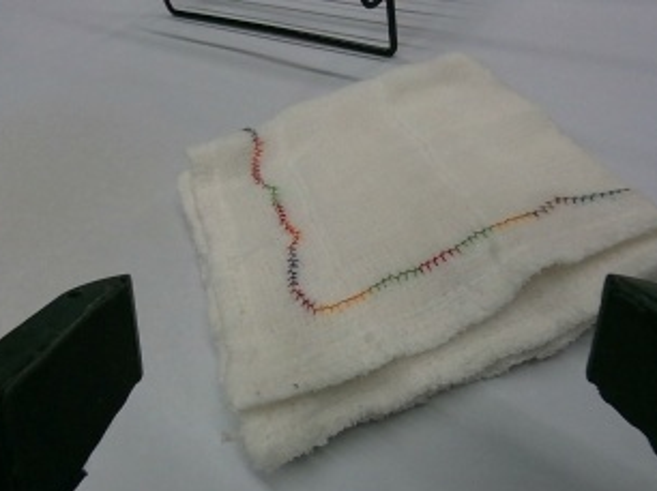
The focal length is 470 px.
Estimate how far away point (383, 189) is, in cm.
17.1
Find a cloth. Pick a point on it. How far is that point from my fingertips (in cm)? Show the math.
Where the fingertips would meet: pixel (355, 284), depth ≈ 11.2 cm
Cloth: pixel (424, 247), depth ≈ 15.2 cm
Ahead = object depth - fingertip depth = 15.2 - 11.2 = 4.0 cm
Right of the fingertips ≈ 2.5 cm
Down from the fingertips ≈ -1.0 cm
Straight-line distance = sqrt(ahead^2 + right^2 + down^2) = sqrt(4.0^2 + 2.5^2 + (-1.0)^2) = 4.8 cm
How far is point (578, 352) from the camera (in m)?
0.134
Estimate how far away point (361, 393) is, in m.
0.133
